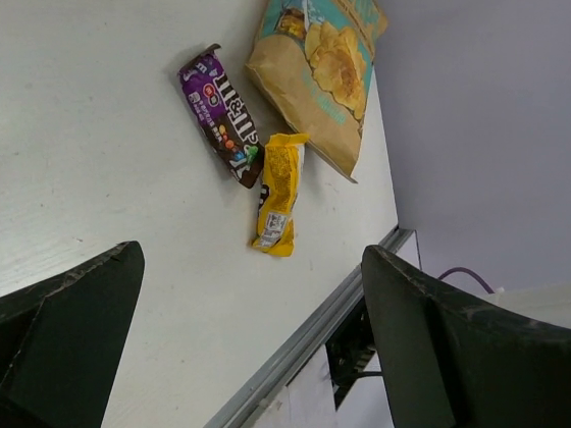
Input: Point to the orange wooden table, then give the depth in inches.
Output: no orange wooden table in view
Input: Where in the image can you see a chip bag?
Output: (318, 56)
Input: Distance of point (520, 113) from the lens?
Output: around 25.9 inches
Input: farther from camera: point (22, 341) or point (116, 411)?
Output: point (116, 411)
